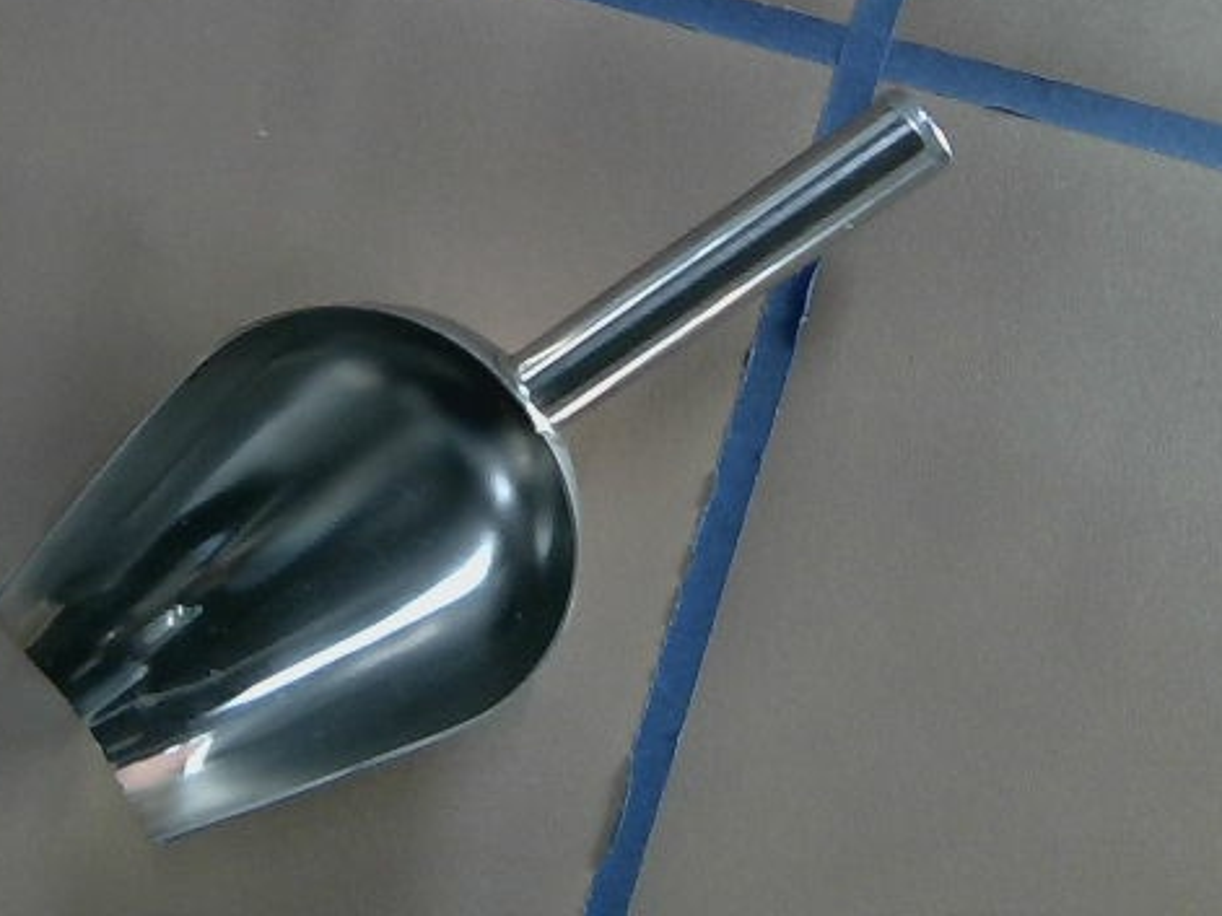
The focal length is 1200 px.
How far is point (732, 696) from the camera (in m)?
0.289
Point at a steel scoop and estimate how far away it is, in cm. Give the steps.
Pixel: (312, 572)
Opposite edges: (86, 721), (925, 115)
Span in pixels = √((925 − 86)² + (721 − 115)²) = 1035 px
True span ≈ 23.5 cm
Distance = focal length × true span / span in pixels = 1200 × 23.5 / 1035 = 27.2 cm
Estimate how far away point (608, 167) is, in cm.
28.9
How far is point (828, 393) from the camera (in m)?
0.286
